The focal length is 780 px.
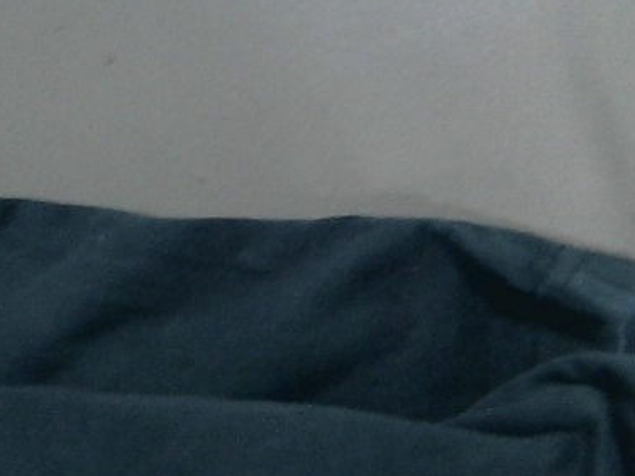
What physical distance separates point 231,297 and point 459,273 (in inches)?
2.70

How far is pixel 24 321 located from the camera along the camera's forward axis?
0.820 feet

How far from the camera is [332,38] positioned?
0.245m

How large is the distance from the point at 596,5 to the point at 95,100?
15.7 cm

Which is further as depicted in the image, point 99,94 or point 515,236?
point 99,94

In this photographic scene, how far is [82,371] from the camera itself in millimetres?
248

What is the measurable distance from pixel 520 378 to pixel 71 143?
0.158 m

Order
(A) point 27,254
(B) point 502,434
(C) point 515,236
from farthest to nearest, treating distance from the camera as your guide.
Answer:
1. (A) point 27,254
2. (C) point 515,236
3. (B) point 502,434

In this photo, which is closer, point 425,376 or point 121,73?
point 425,376

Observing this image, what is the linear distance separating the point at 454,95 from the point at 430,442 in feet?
0.341

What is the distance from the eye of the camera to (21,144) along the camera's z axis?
25.8cm

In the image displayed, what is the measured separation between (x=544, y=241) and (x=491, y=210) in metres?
0.018

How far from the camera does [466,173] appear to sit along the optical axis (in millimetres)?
241

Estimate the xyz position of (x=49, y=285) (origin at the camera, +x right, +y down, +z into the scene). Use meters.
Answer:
(-0.087, 0.015, 0.248)

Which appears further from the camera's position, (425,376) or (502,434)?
(425,376)

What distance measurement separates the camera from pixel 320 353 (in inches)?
9.26

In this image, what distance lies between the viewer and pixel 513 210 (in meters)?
0.239

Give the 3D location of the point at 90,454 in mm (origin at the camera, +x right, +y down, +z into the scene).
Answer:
(-66, 64, 224)

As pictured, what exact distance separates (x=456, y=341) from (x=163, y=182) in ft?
0.342

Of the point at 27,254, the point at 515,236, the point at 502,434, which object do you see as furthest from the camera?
the point at 27,254

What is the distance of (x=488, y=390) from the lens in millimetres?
229

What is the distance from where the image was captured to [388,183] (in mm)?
243

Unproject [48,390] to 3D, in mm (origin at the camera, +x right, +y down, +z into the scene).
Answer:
(-80, 46, 228)
